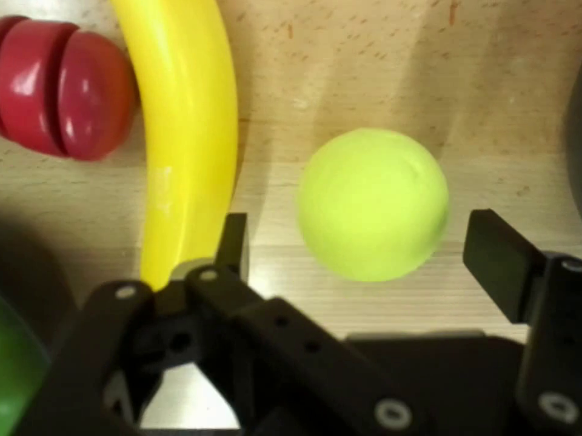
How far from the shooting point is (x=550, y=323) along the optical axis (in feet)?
0.289

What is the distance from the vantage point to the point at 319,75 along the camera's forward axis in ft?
0.673

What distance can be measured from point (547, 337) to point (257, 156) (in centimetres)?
16.3

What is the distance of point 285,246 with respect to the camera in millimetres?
232

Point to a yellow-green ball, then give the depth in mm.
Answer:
[372,206], 155 mm

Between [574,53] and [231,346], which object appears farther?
[574,53]

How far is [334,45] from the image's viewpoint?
0.657ft

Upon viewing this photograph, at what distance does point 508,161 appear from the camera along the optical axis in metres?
0.210

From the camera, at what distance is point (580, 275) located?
10.6 centimetres

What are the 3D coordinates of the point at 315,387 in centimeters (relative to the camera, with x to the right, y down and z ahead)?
(0.4, 2.8, 7.3)

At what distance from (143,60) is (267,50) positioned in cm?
6.0

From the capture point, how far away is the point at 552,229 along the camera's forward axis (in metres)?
0.219

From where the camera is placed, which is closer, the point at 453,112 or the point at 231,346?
the point at 231,346

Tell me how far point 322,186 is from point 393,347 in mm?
79

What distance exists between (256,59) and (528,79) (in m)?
0.122

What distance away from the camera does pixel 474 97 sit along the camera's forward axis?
0.662ft

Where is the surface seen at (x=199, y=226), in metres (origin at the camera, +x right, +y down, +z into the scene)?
(-0.039, 0.004, 0.190)
